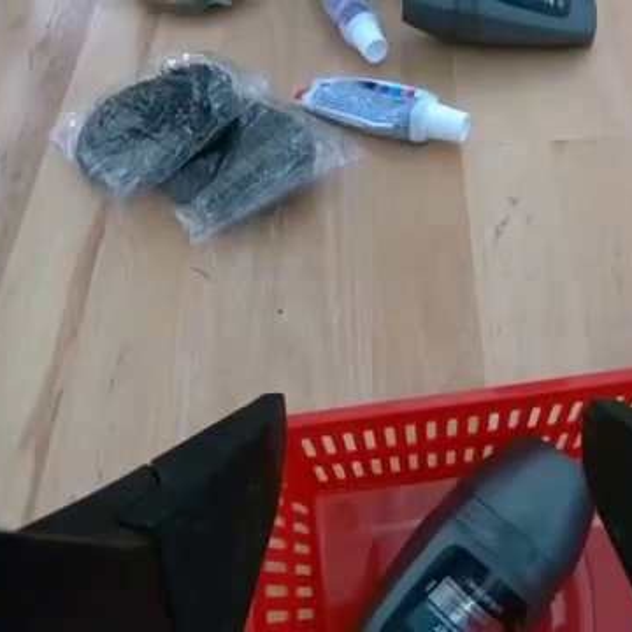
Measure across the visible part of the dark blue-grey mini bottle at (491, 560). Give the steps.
Real size ≈ 4.3 cm
Edge pixels: (425, 518), (550, 599)
Apparent size = sqrt((550 - 425)^2 + (599 - 518)^2) = 149 px
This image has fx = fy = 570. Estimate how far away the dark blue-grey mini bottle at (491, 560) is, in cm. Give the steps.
Distance from the camera = focal length * real size / apparent size = 570 * 4.3 / 149 = 16.4 cm
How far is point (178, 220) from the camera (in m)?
0.287
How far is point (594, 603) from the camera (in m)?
0.197
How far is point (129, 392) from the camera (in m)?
0.246
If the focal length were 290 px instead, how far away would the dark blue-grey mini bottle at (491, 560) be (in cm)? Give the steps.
Distance from the camera = focal length * real size / apparent size = 290 * 4.3 / 149 = 8.4 cm
